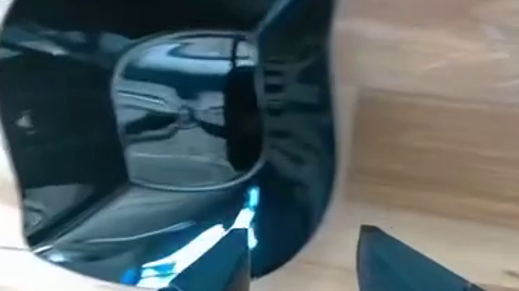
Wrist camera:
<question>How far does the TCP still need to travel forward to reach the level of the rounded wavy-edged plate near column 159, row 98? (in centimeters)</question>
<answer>2.4 centimeters</answer>
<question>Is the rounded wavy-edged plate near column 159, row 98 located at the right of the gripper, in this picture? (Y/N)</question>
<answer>N</answer>
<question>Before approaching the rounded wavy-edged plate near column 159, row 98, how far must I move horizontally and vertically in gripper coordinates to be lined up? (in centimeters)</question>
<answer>left: 3.9 centimeters, up: 3.1 centimeters</answer>
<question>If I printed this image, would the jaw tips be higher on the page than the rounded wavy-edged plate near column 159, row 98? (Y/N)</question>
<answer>N</answer>
